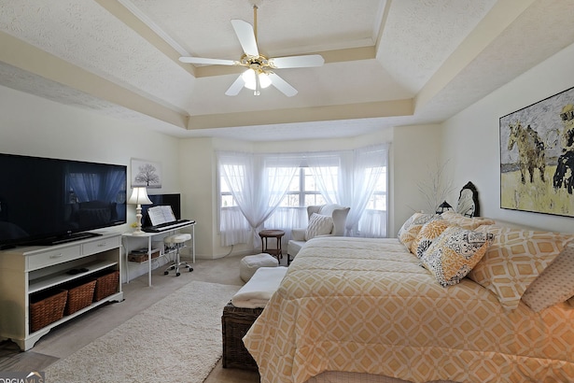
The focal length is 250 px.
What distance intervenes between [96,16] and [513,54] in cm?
332

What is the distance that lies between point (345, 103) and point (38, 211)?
3666mm

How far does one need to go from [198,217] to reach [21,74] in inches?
122

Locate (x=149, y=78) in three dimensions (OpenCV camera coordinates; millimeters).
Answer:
(-1658, -1369, 2998)

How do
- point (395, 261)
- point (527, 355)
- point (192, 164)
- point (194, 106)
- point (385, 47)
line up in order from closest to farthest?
1. point (527, 355)
2. point (395, 261)
3. point (385, 47)
4. point (194, 106)
5. point (192, 164)

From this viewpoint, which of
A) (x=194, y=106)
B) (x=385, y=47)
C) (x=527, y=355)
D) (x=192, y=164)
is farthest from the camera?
(x=192, y=164)

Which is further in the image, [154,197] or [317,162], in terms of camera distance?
[317,162]

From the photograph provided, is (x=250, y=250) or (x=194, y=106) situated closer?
(x=194, y=106)

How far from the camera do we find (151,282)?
3.51 meters

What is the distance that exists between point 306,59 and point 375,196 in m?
3.00

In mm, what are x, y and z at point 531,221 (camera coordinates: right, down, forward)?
(1970, 245, 2040)

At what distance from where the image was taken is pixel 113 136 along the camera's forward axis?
336 centimetres

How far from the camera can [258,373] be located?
182 centimetres

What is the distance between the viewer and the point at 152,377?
173 cm

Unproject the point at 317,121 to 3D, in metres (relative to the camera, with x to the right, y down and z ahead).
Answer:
(0.45, -1.02, 3.67)

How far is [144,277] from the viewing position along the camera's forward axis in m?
3.75

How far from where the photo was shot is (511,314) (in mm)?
1355

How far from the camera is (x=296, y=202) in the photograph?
5108 millimetres

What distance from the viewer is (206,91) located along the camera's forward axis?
362 cm

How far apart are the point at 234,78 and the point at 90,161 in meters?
2.11

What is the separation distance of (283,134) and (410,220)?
2615 millimetres

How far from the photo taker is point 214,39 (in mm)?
2780

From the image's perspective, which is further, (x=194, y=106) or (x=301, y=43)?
(x=194, y=106)
